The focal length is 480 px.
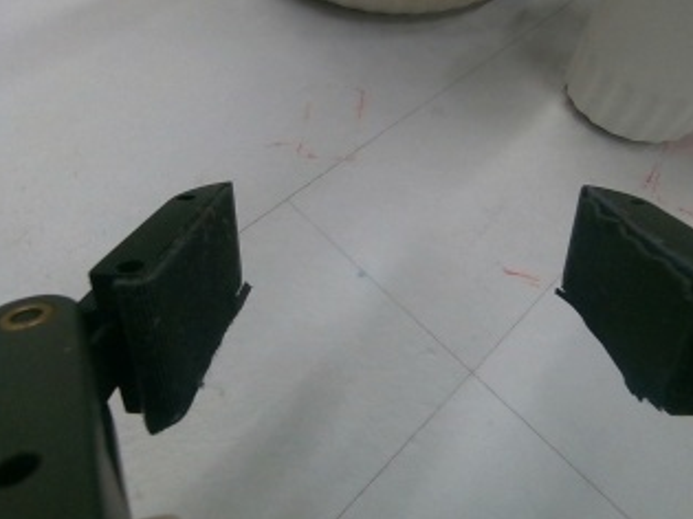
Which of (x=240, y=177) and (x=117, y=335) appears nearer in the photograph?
(x=117, y=335)

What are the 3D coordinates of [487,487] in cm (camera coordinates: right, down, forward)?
(4.0, 6.5, 13.4)

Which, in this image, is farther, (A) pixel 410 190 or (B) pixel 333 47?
(B) pixel 333 47

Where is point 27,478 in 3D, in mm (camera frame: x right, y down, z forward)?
(-33, 23, 51)

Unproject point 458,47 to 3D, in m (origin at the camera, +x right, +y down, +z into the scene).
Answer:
(0.055, -0.104, 0.231)

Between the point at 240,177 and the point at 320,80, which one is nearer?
the point at 240,177

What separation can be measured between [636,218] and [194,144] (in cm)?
16.5

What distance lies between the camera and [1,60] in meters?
0.220

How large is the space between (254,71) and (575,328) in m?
0.174

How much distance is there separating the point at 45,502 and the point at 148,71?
21.1 centimetres

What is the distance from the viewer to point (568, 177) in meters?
0.193

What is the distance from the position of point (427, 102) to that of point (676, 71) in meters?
0.095

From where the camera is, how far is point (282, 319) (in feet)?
0.523

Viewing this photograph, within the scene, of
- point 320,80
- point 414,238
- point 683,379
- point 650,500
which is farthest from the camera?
point 320,80

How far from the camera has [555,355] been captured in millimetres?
154

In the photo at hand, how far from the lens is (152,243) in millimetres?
84

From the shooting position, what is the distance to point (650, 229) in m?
0.082

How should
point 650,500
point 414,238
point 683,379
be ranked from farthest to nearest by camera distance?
point 414,238 → point 650,500 → point 683,379

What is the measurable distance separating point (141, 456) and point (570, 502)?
0.122 m

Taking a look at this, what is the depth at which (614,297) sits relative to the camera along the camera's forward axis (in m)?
0.088

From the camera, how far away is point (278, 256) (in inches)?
6.76

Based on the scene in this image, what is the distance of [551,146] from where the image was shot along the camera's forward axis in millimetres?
201

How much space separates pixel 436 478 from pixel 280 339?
2.49 inches
